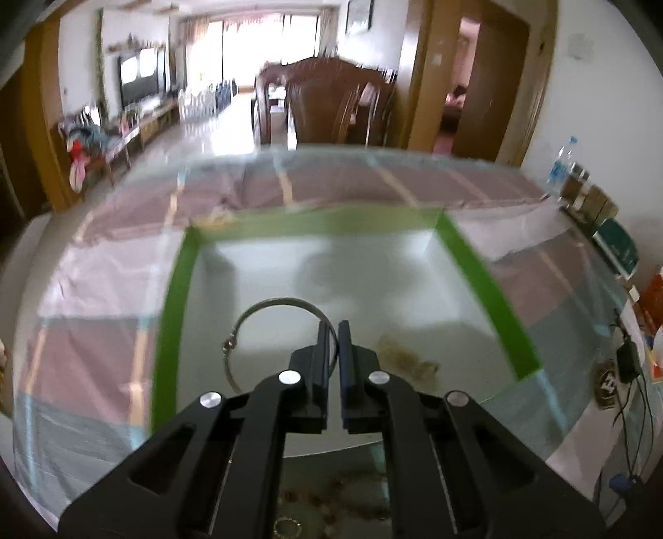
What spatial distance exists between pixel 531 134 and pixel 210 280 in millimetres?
1321

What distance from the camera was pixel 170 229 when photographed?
0.32 m

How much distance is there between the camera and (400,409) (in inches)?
2.45

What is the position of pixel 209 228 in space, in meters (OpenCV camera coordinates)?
(-0.118, -0.033, 0.225)

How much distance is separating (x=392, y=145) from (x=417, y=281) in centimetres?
224.7

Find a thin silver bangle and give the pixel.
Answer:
(265, 309)

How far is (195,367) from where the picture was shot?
181 mm

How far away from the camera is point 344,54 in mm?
3459

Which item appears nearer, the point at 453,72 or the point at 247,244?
the point at 247,244

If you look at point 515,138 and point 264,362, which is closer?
point 264,362

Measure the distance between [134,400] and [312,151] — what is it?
0.55m

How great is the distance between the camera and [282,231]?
24.3 cm

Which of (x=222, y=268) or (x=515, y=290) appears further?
(x=515, y=290)

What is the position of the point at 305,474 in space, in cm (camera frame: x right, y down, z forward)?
(-2.0, 16.0, 14.2)

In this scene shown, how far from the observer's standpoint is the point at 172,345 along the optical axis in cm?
15.3

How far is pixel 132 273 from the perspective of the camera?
25.4cm

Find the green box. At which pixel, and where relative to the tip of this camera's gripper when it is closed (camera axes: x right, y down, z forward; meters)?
(489, 286), offset (0.147, -0.013, 0.074)

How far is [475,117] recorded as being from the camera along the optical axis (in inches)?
93.17

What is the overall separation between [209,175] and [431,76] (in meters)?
2.01
